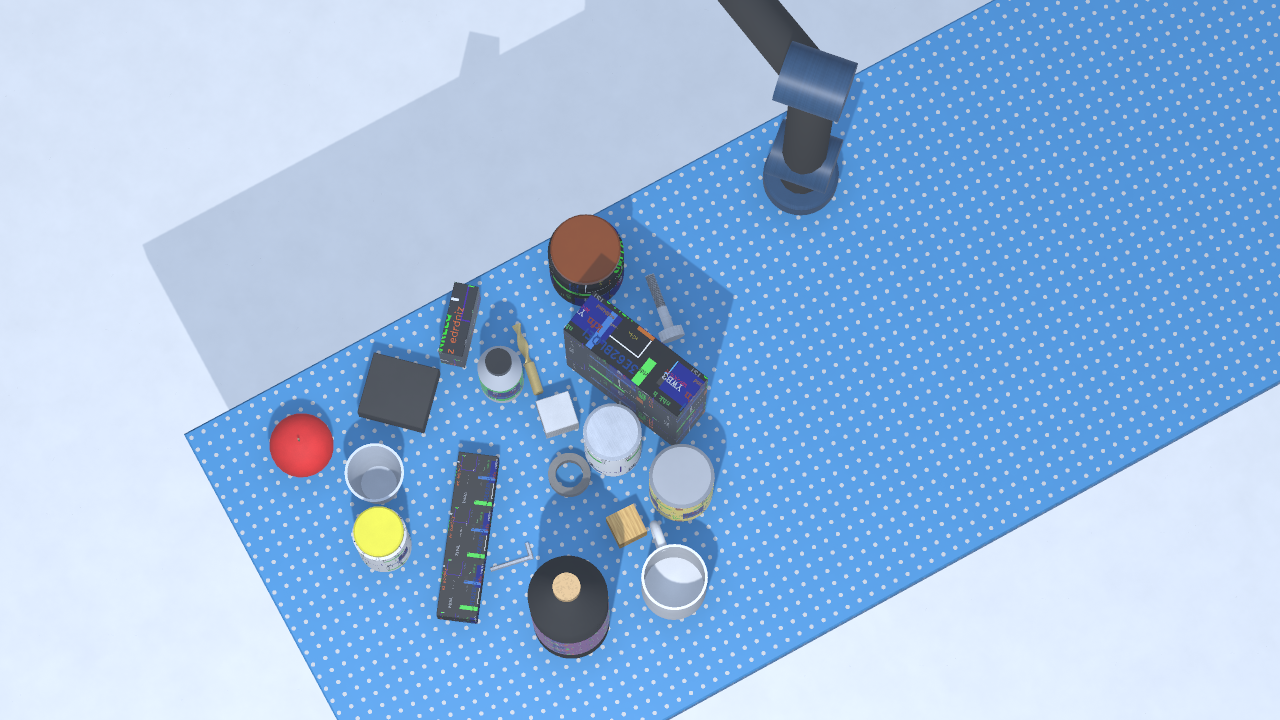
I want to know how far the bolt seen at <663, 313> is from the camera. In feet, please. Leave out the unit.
15.2
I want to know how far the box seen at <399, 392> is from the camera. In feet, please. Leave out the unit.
15.1
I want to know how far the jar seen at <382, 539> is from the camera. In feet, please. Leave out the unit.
14.7
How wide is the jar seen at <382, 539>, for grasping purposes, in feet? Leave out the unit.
0.2
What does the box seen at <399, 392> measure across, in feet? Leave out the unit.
0.3
